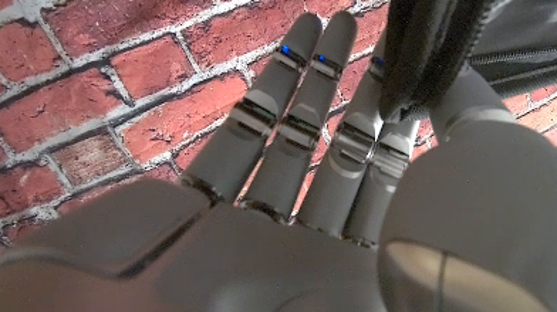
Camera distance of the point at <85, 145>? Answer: It's 49.9 centimetres away.
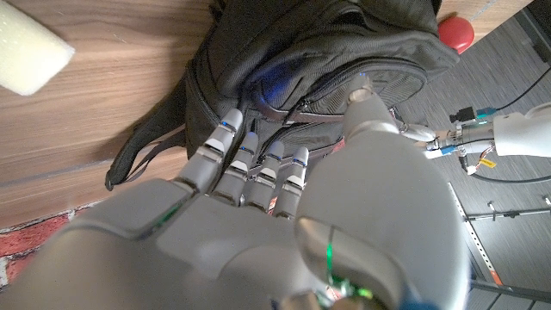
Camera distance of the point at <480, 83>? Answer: It's 157.0 centimetres away.
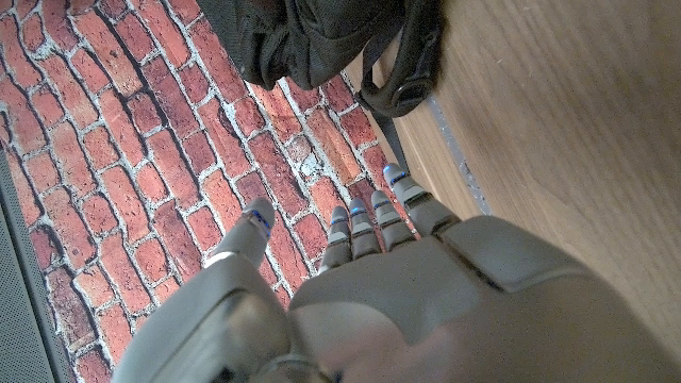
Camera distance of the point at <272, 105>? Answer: It's 55.3 centimetres away.
